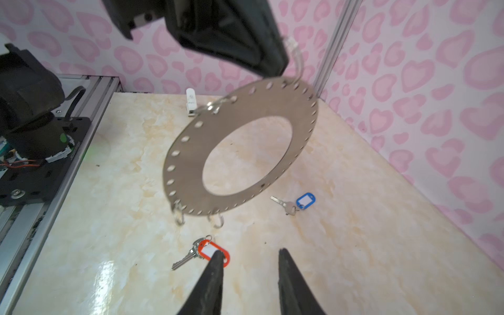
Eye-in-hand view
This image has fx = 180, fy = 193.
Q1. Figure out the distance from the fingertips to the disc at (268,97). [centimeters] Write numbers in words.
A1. Eight centimetres

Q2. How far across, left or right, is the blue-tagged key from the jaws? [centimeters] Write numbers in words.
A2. Right by eleven centimetres

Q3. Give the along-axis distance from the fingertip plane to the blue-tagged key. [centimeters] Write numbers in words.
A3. Twenty-one centimetres

